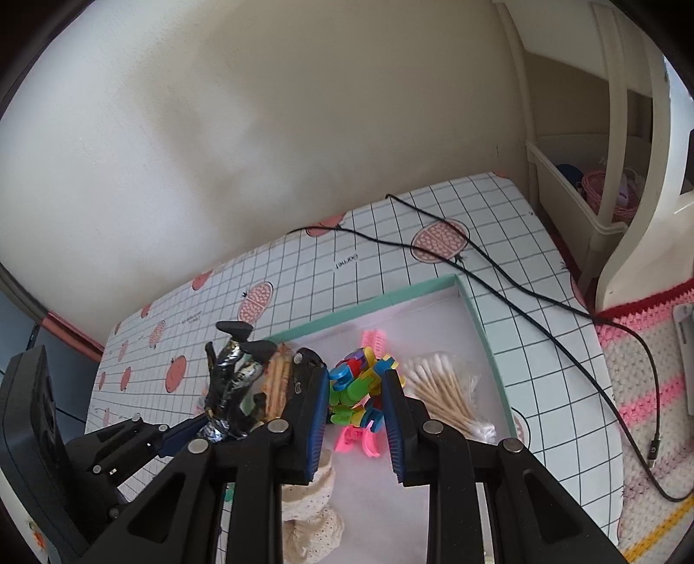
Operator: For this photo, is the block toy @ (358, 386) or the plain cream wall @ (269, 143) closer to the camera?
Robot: The block toy
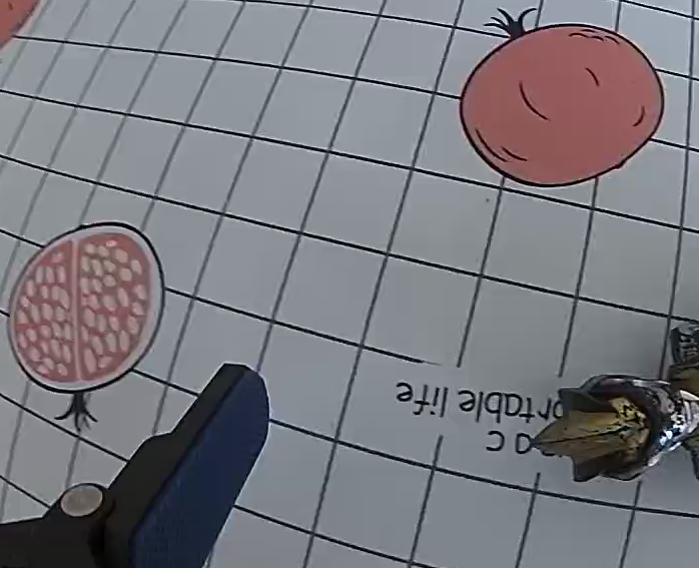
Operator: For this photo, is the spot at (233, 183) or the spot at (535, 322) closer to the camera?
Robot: The spot at (535, 322)
